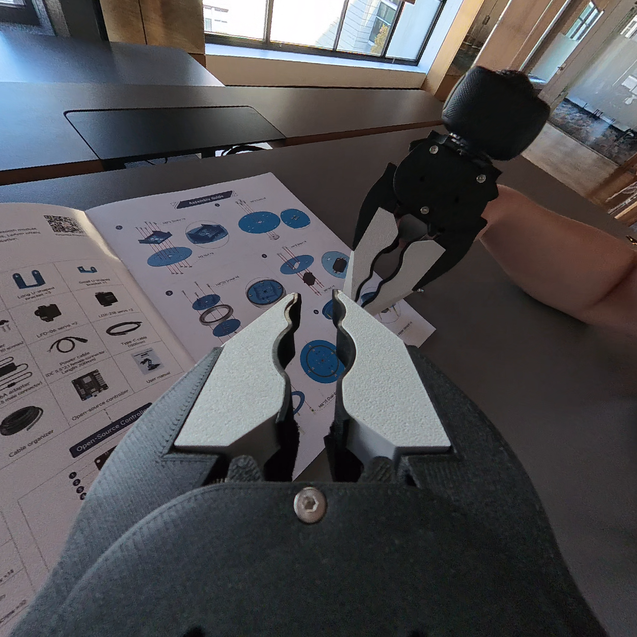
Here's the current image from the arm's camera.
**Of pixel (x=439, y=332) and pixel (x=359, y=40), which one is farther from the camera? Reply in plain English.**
Pixel (x=359, y=40), by depth.

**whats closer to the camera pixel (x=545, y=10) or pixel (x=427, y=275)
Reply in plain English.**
Pixel (x=427, y=275), I think.

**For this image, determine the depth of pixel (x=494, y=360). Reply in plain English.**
287 millimeters or so.

